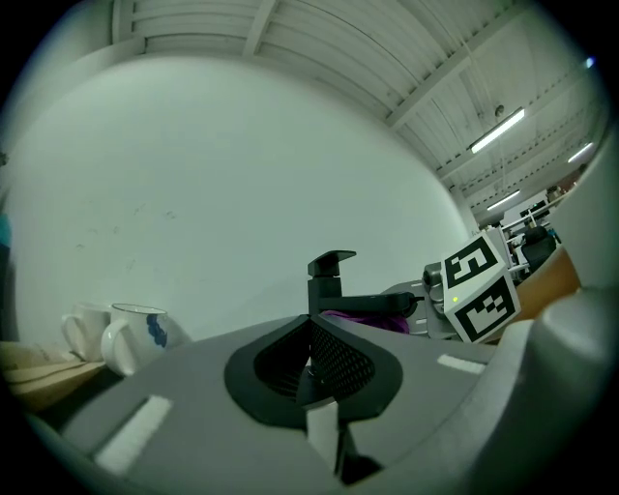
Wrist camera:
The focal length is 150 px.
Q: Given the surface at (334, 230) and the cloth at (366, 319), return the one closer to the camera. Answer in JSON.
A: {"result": "cloth at (366, 319)"}
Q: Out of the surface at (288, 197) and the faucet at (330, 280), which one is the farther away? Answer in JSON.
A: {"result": "surface at (288, 197)"}
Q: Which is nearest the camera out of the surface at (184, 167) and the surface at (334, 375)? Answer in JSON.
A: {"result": "surface at (334, 375)"}
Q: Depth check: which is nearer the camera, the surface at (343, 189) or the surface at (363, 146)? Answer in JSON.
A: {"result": "surface at (343, 189)"}
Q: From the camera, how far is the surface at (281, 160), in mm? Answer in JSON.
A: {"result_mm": 360}
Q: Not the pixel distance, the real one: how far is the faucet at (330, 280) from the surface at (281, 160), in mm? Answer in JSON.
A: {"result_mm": 335}
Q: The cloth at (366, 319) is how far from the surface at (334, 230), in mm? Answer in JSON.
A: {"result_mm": 248}
